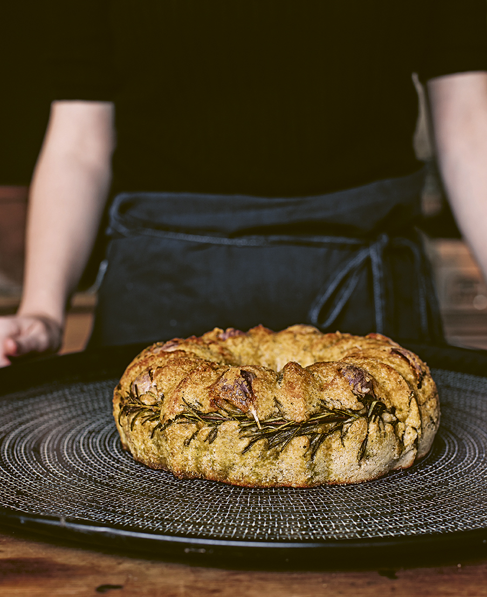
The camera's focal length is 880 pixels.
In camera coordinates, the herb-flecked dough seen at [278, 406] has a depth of 66 centimeters.
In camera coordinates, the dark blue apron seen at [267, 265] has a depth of 97 centimeters.
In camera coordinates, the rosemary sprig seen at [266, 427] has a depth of 65 centimeters.
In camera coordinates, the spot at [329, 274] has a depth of 96 centimeters.
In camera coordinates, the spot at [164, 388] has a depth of 69 centimeters.
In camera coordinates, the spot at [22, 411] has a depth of 73 centimeters.
